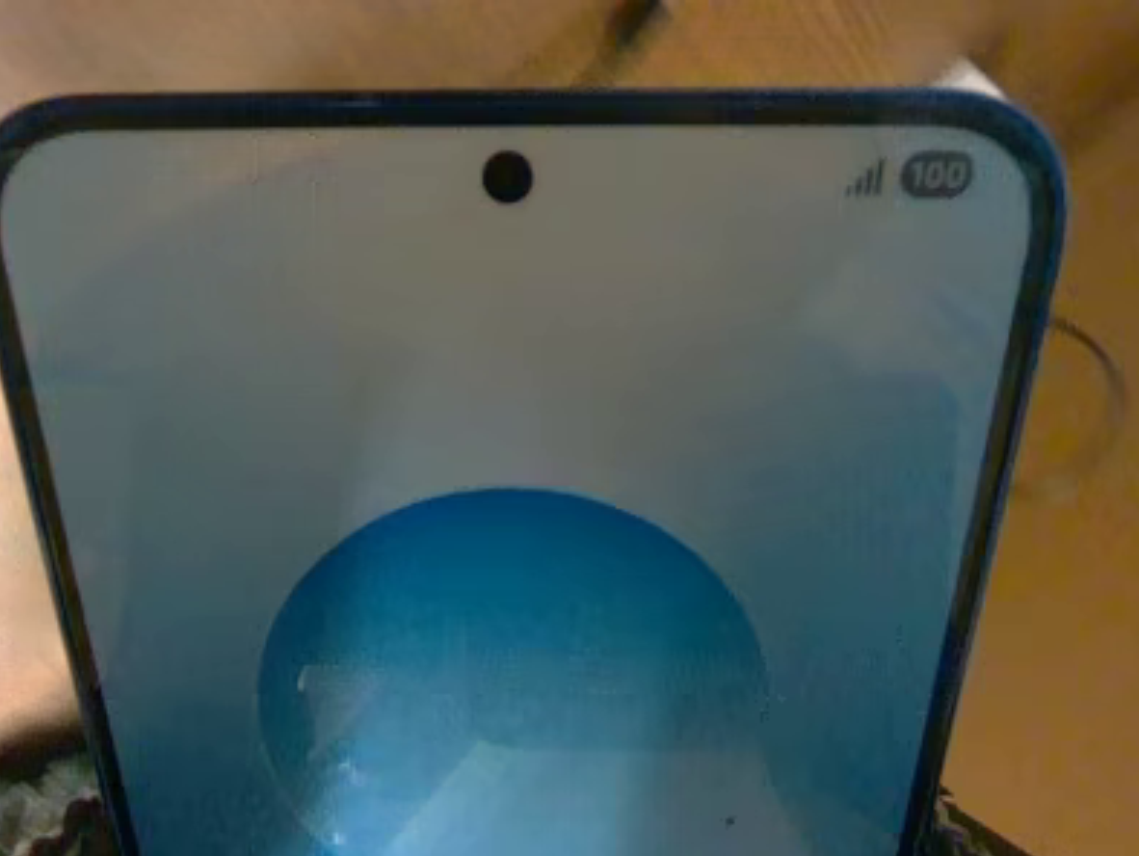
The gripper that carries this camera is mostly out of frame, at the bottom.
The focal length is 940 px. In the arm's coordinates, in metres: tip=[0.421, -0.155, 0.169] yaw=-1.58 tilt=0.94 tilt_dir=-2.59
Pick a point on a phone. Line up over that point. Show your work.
Phone: at (513, 380)
Where the gripper would land: (515, 854)
Offset right in the picture ≈ 0.019 m
Offset up in the picture ≈ 0.040 m
Picture right, in the arm's axes = (cos(yaw), sin(yaw)) = (cos(-1.58), sin(-1.58)) = (-0.009, -1.000)
Picture up, in the arm's axes = (-sin(yaw), cos(yaw)) = (1.000, -0.009)
Move = offset right × picture right + offset up × picture up = 0.019 × (-0.009, -1.000) + 0.040 × (1.000, -0.009) = (0.040, -0.019) m
New position = tip + move = (0.421, -0.155) + (0.040, -0.019) = (0.461, -0.174) m
Length of the move = √(0.040² + (-0.019)²) = 0.044 m
Lined up before the move (within 0.02 m)? 0.044 ≥ 0.02, so no
